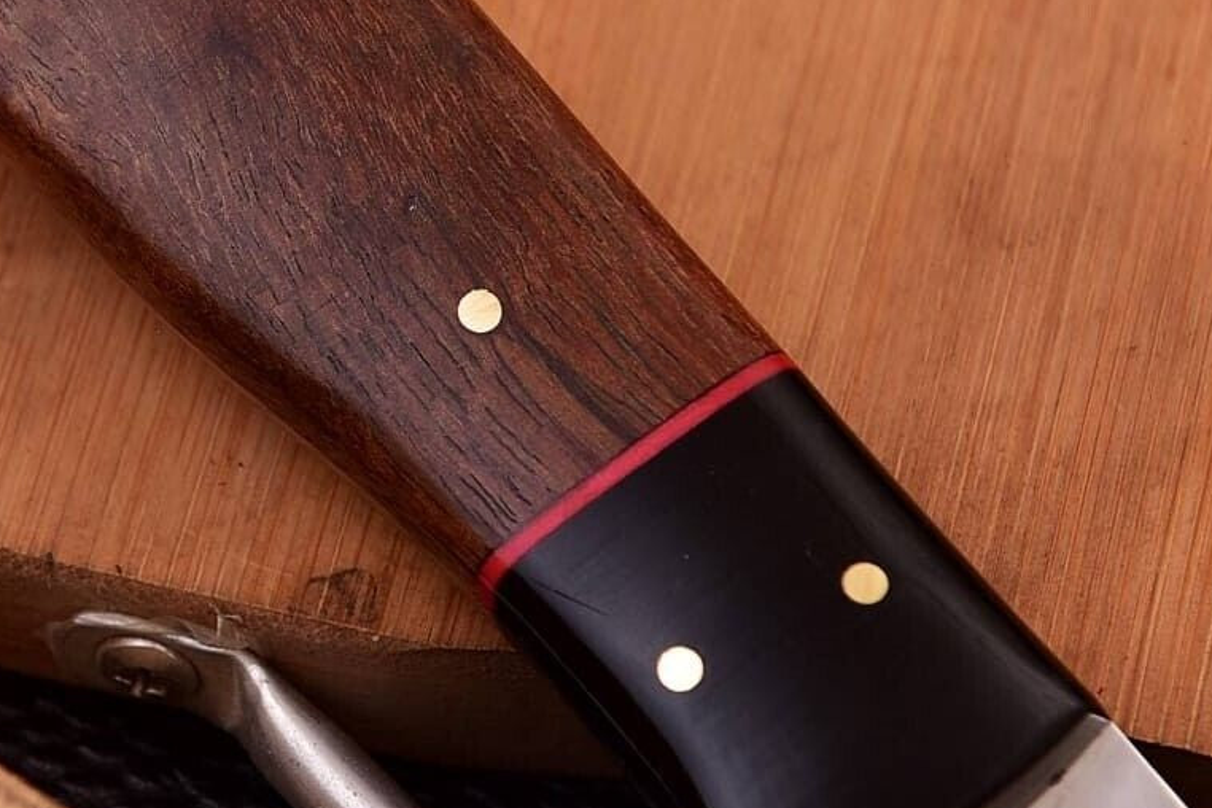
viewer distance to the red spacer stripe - 24 cm.
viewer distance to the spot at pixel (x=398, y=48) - 25 cm.
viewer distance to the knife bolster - 24 cm.
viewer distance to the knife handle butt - 25 cm.
